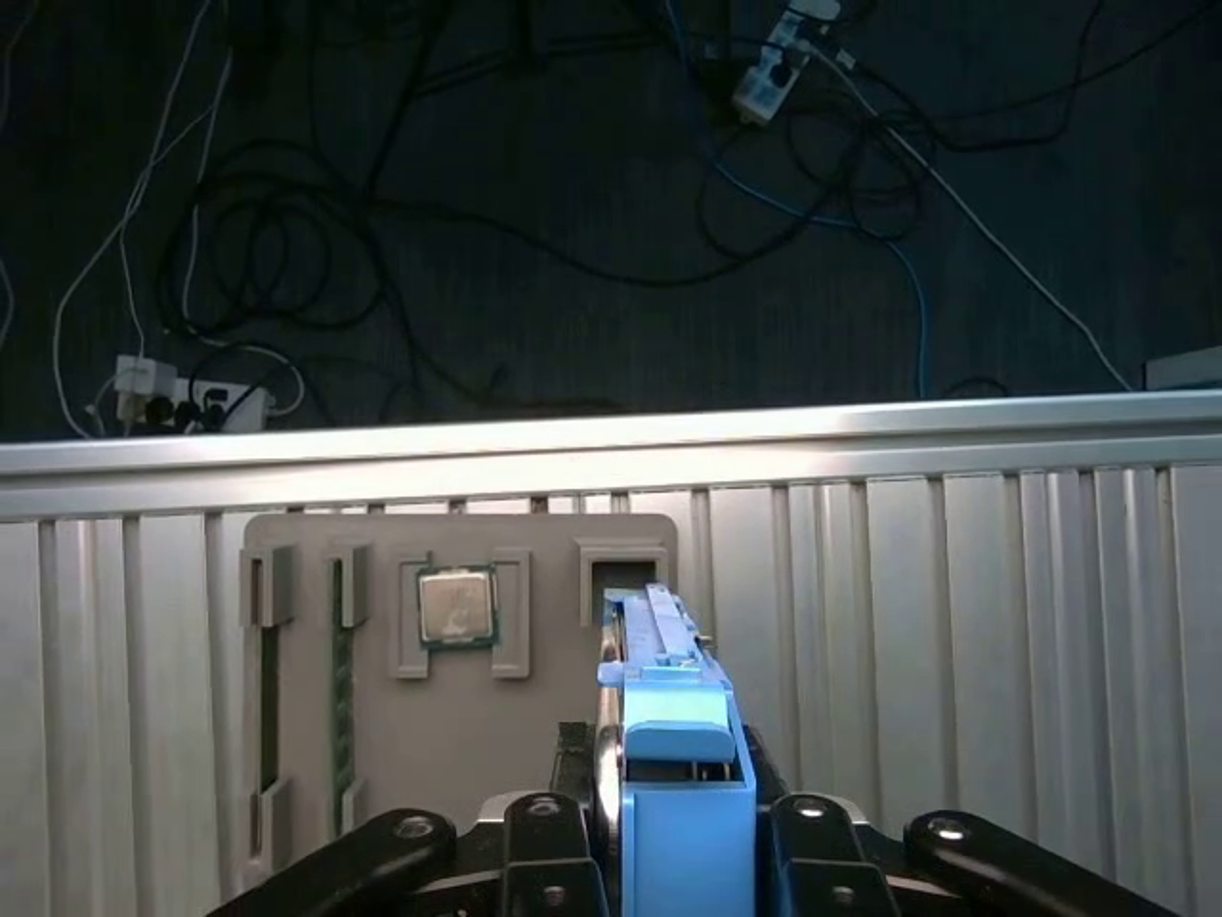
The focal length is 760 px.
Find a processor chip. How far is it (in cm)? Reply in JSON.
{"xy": [455, 597], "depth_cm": 34.9}
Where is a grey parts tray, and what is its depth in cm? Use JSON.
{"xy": [422, 648], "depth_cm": 35.2}
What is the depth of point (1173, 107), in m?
1.238
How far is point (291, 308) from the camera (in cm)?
119.6
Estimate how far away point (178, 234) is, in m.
1.200
